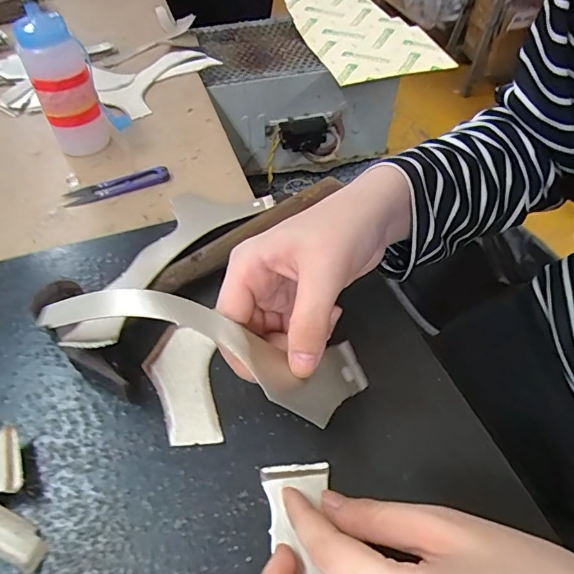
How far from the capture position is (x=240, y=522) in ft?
0.730

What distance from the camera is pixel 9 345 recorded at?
0.919 feet

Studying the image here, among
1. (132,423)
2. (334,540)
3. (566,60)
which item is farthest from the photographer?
(566,60)

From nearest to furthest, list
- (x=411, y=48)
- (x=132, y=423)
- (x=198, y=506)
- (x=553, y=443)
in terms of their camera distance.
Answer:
(x=198, y=506)
(x=132, y=423)
(x=553, y=443)
(x=411, y=48)

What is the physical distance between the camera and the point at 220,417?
0.837ft

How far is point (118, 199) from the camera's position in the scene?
1.347 ft

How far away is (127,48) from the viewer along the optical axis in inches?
23.86

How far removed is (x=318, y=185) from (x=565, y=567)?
0.270m

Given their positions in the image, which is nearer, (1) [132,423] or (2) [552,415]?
(1) [132,423]

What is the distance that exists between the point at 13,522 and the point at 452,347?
36.7 centimetres

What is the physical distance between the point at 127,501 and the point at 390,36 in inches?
27.58

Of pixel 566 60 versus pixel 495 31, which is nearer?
pixel 566 60

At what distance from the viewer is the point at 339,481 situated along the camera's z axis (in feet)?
0.765

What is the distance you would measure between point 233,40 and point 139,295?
0.621 meters

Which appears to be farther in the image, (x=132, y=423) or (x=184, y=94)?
(x=184, y=94)

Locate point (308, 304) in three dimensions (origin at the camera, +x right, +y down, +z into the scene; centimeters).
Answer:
(1.0, 0.8, 21.3)

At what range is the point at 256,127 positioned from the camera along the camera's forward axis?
0.654 m

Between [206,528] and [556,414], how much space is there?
299 millimetres

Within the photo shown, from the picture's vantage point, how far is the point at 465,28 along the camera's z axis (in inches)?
75.76

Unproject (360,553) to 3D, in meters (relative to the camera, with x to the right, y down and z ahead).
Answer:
(0.028, 0.104, 0.179)

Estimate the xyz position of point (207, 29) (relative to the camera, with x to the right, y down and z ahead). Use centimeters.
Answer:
(-12.9, -41.6, 69.6)

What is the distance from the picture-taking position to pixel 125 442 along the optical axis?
246mm

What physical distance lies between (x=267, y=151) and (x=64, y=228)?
388 mm
